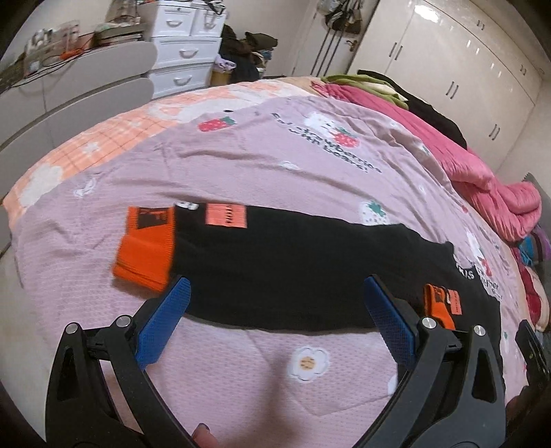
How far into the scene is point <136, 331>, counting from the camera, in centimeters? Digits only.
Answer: 6.0
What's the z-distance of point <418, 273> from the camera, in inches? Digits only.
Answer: 9.4
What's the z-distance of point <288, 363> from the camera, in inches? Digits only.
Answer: 5.5
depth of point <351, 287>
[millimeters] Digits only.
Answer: 196
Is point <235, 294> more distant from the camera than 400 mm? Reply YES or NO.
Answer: NO.
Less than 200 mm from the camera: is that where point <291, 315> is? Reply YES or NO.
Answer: YES.
